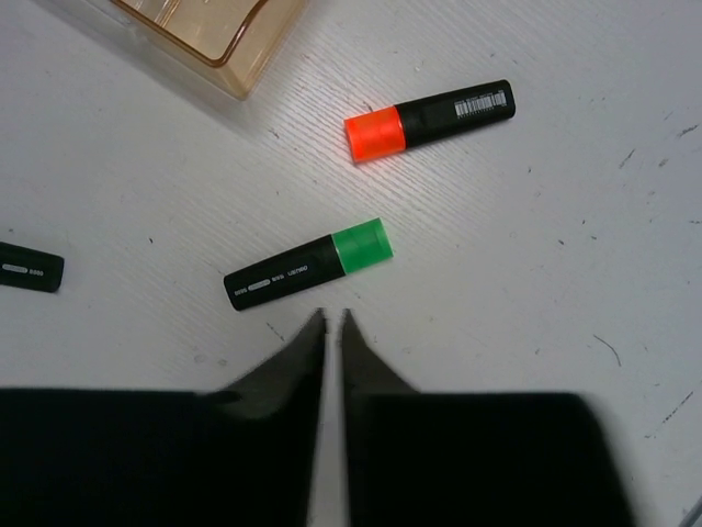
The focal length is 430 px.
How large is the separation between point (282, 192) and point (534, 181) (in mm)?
163

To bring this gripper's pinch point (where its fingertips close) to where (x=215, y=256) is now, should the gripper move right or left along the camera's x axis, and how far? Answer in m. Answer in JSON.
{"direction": "left", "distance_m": 0.080}

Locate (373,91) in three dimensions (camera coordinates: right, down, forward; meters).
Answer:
(0.014, -0.112, 0.269)

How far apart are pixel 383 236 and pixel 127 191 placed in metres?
0.16

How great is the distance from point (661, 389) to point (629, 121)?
183 millimetres

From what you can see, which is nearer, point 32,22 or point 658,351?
point 32,22

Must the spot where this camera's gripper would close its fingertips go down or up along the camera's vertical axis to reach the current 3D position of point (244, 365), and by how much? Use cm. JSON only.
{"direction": "down", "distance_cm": 4.5}

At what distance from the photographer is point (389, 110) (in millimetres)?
258

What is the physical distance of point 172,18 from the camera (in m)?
0.26

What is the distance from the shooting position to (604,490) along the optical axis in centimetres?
3.0

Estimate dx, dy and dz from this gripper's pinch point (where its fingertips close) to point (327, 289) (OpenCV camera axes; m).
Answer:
(-0.009, -0.004, 0.129)

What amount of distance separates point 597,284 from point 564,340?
43 mm

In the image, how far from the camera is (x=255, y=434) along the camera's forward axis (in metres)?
0.04

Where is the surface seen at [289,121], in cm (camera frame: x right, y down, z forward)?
(-3.9, -9.3, 26.9)

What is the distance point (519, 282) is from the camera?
0.28 meters

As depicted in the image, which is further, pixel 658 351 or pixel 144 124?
pixel 658 351

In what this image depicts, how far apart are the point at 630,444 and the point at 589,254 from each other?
137 mm

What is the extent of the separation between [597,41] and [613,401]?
0.782 feet

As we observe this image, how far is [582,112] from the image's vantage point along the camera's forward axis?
0.28 metres

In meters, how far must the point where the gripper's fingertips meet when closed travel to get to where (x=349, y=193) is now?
0.14

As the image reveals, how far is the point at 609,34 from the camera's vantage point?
27.2 cm

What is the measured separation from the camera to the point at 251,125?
0.879 feet

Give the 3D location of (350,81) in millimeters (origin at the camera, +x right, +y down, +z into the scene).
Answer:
(-1, -118, 268)

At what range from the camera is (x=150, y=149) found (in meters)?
0.27
